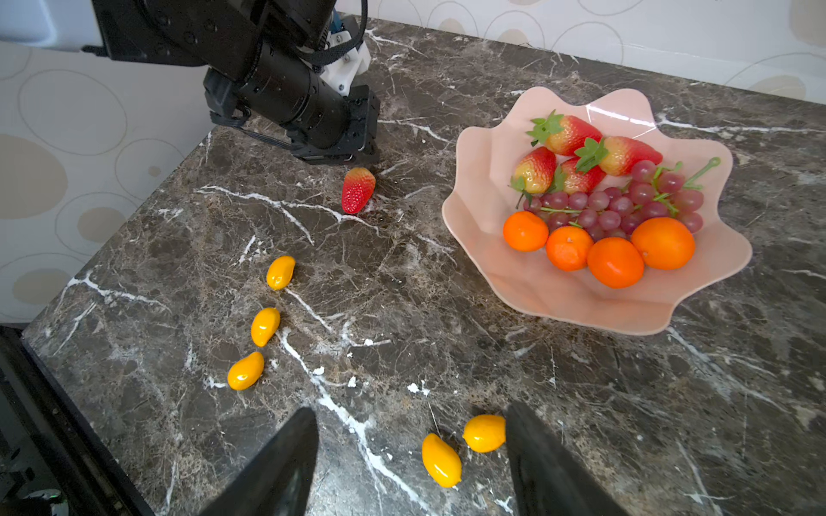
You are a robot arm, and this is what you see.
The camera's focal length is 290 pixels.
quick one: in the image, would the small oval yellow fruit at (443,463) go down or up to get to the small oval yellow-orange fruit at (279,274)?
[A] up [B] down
[A] up
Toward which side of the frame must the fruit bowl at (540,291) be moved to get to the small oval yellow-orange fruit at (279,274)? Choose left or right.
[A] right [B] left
[B] left
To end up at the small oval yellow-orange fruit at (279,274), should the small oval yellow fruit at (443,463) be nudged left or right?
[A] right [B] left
[B] left
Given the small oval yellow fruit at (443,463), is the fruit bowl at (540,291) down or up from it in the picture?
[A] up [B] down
[A] up
